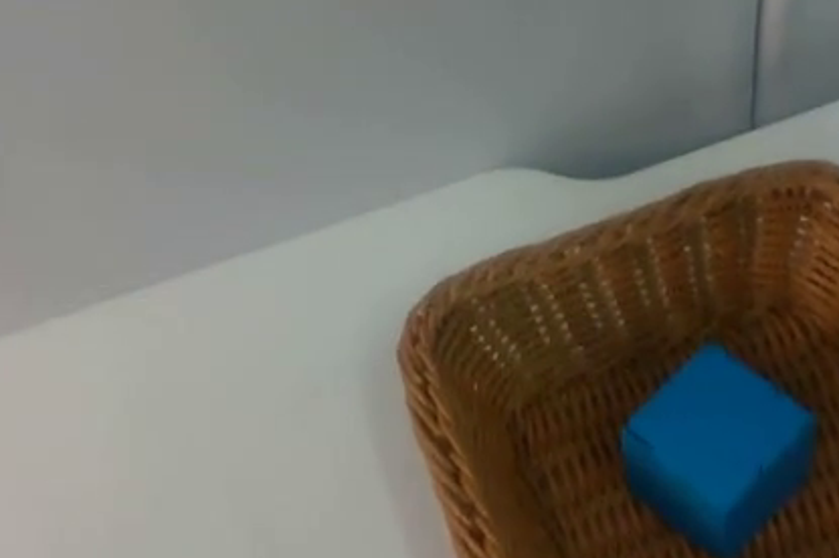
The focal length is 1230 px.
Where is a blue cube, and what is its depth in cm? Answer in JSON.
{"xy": [720, 443], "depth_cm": 43.3}
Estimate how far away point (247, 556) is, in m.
0.50
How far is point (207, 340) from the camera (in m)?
0.56
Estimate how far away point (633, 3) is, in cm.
53.4
